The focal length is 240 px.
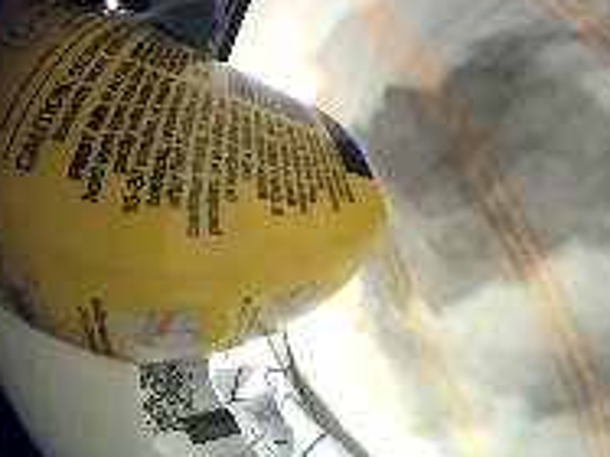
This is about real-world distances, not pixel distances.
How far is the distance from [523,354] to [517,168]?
71 mm

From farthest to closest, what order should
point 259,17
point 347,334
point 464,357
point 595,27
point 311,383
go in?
point 259,17
point 311,383
point 347,334
point 464,357
point 595,27

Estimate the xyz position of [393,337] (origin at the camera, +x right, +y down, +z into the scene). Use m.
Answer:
(0.043, 0.061, 0.126)

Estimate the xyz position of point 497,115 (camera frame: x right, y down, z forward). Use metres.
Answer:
(0.064, -0.039, 0.061)

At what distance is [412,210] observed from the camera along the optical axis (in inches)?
4.05

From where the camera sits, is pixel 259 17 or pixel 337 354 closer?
pixel 337 354

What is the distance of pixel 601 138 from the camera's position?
3.2cm

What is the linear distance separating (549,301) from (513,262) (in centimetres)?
1.9

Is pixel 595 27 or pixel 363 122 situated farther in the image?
pixel 363 122

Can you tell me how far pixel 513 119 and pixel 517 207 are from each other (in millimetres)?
31

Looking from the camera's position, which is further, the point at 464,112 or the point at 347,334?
the point at 347,334

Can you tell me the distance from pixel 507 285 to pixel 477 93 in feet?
0.24

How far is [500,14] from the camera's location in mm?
50

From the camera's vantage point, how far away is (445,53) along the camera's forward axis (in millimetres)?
76

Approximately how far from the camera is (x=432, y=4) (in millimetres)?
76

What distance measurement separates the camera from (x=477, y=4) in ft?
0.18

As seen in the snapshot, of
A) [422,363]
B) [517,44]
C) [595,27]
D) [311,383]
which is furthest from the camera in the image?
[311,383]

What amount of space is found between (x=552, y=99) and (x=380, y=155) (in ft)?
0.28

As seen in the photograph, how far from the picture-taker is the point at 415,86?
92 millimetres

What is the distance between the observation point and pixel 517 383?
2.56 inches

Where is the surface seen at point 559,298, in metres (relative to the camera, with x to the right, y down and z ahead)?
(0.077, 0.028, 0.050)

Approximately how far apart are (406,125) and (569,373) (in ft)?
0.41

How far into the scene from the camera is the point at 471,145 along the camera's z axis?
0.07 m
